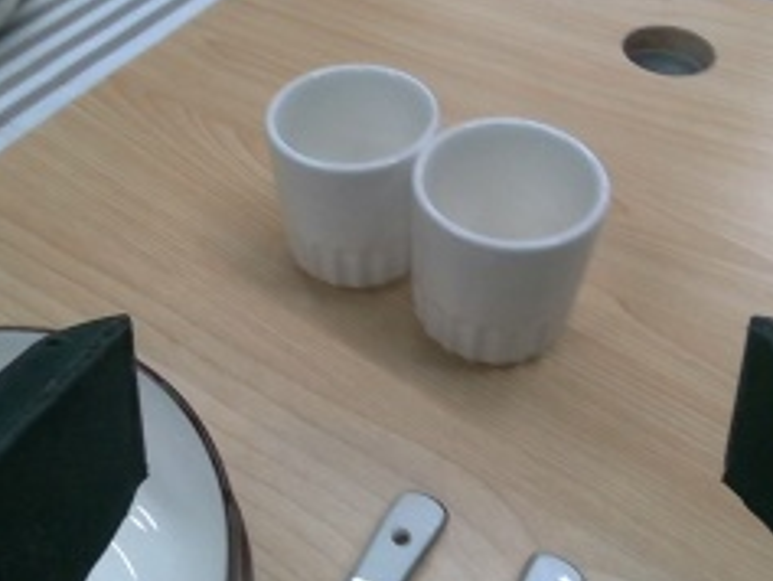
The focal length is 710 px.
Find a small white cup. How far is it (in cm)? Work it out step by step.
Pixel: (353, 112)
Opposite edges: (353, 66), (353, 285)
Apparent size = 285 - 66 = 219 px
Physical size ~ 8.4 cm
Depth = focal length * physical size / apparent size = 710 * 8.4 / 219 = 27.2 cm
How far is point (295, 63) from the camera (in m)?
0.392
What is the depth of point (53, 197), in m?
0.331
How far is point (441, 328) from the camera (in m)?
0.259
